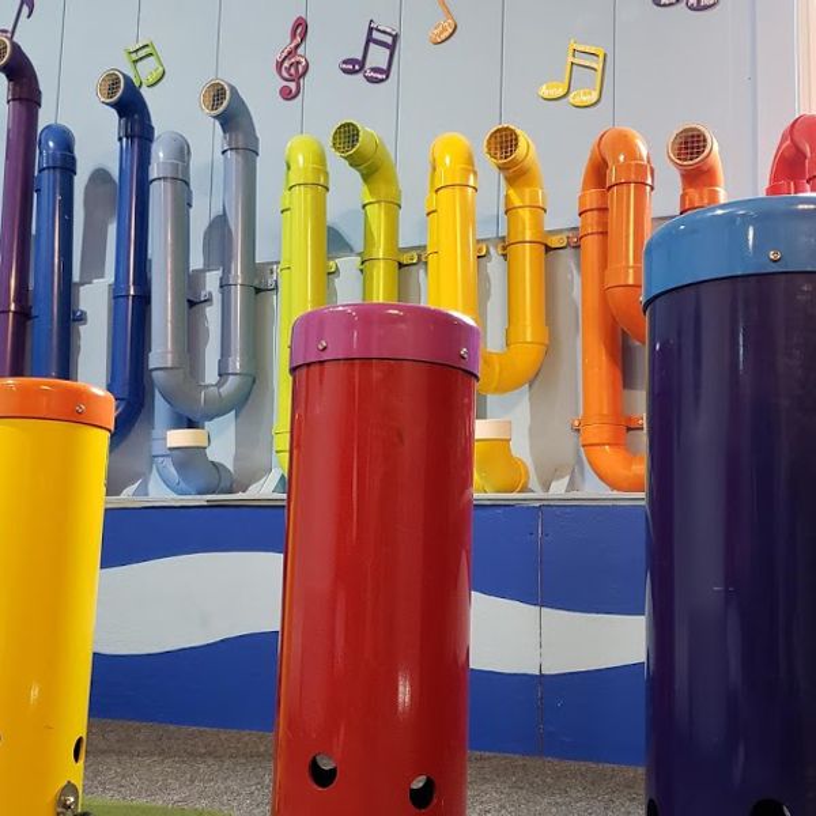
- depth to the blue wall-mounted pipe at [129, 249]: 10 ft
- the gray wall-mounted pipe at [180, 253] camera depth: 10 ft
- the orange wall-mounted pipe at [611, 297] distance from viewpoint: 9 ft
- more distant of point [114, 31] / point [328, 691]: Point [114, 31]
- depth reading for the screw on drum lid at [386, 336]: 6 ft
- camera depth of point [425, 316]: 6 ft
